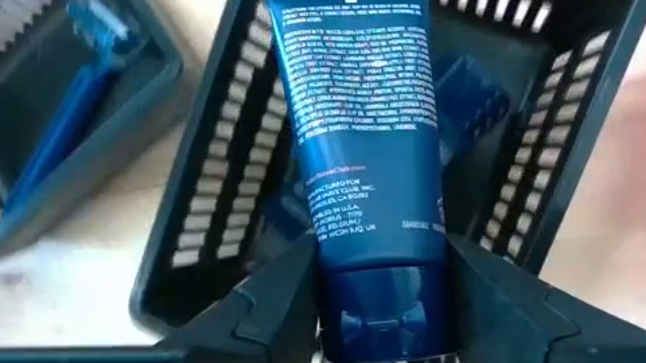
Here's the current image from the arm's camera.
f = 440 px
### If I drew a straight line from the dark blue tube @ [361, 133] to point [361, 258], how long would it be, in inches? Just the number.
1.0

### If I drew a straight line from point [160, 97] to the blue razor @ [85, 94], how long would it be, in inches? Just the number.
3.2

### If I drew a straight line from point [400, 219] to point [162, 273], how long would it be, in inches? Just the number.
3.9

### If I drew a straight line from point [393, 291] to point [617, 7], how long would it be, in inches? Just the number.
3.9

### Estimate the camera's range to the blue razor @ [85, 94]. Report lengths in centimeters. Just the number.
21.1

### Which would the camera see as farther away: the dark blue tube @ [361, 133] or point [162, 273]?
point [162, 273]

